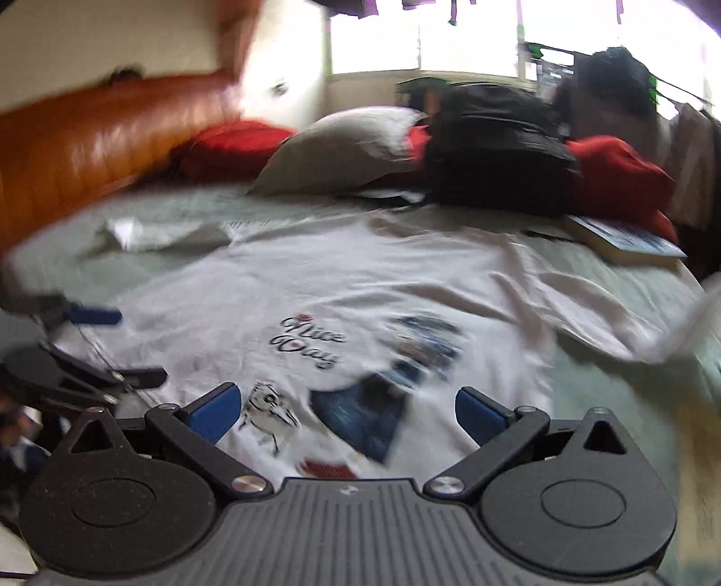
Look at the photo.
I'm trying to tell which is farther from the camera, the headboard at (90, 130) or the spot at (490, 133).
The headboard at (90, 130).

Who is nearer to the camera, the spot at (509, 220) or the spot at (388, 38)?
The spot at (509, 220).

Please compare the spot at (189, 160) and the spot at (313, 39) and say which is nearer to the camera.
The spot at (189, 160).

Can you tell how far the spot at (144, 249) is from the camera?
About 20.0 inches.

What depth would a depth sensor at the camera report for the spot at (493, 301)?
About 12.6 inches.

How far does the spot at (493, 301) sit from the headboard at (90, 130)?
About 60.2 inches.

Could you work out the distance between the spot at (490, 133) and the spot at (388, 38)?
About 89.4 inches.

